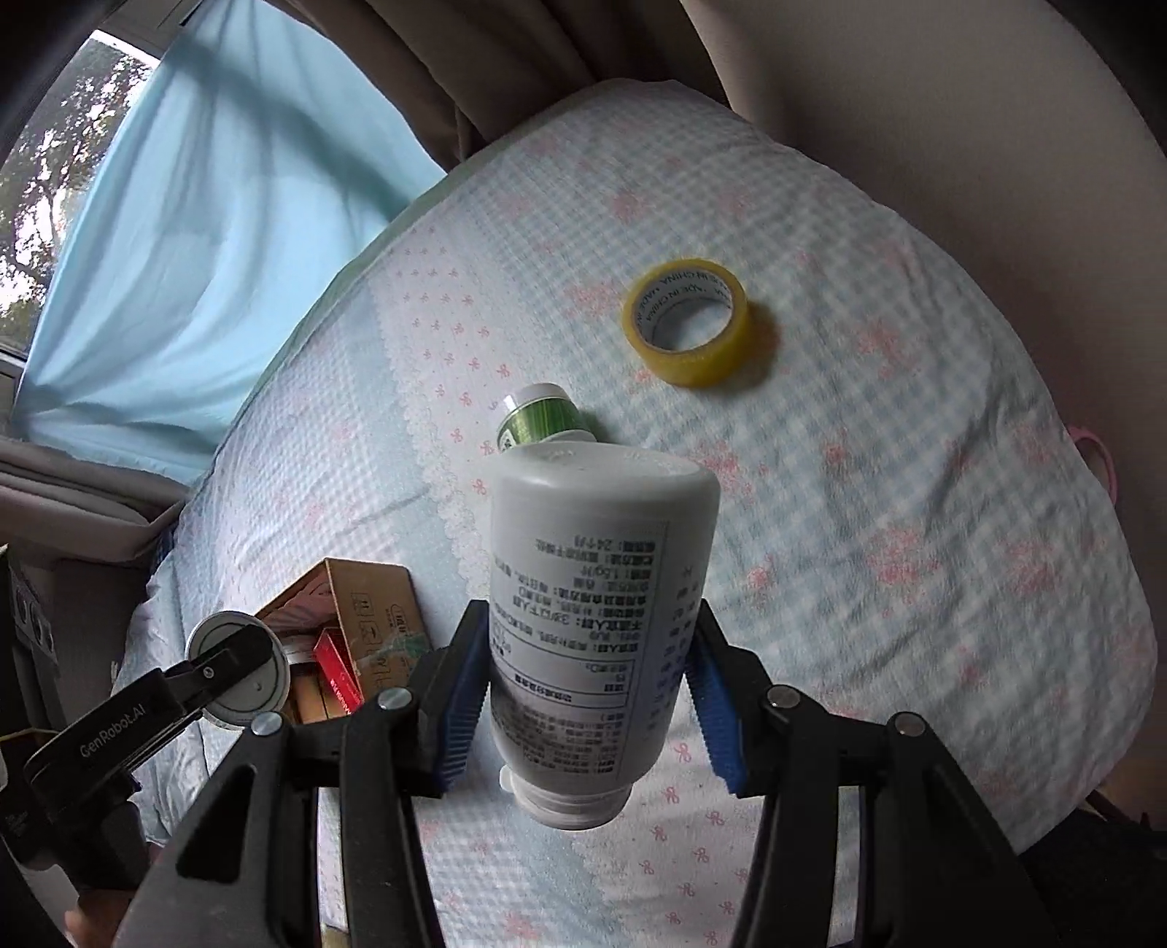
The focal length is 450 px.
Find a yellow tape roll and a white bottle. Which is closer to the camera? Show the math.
Yellow tape roll: pixel (683, 281), depth ≈ 32.0 cm
White bottle: pixel (602, 534), depth ≈ 7.2 cm
Depths: 7.2 < 32.0
Answer: white bottle
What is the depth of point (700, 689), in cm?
9.3
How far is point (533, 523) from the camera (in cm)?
7.6
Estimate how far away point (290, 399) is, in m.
0.60
